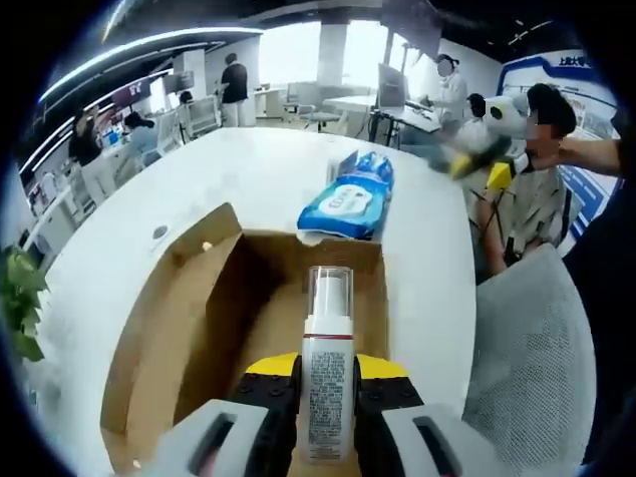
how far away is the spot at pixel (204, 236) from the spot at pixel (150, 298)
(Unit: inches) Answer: 4.7 in
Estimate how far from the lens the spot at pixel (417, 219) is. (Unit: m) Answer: 0.389 m
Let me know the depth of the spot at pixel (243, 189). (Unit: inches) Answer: 17.9 in
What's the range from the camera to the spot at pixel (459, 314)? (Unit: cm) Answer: 24.1 cm
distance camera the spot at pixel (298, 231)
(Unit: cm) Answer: 35.5 cm
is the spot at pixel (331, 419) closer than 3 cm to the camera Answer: No
